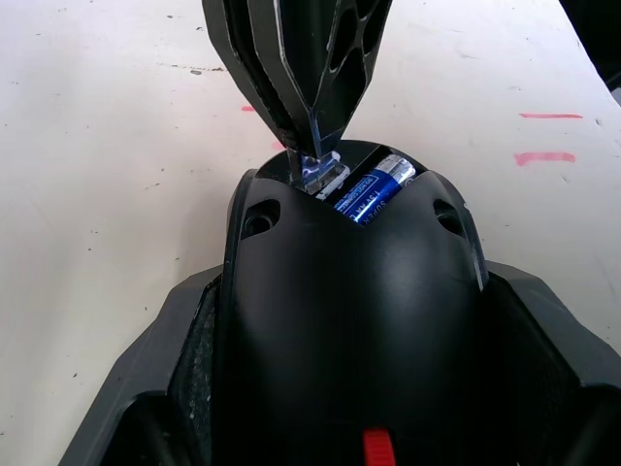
Estimate depth: the blue battery near (375,189). Answer in a sentence. I'd estimate 9.0 cm.
Estimate depth: the point at (241,56). Answer in a sentence. I'd estimate 6.8 cm.
Estimate depth: the point at (370,413). Answer in a sentence. I'd estimate 6.5 cm.
Estimate depth: the point at (158,282). Answer in a sentence. I'd estimate 9.9 cm.
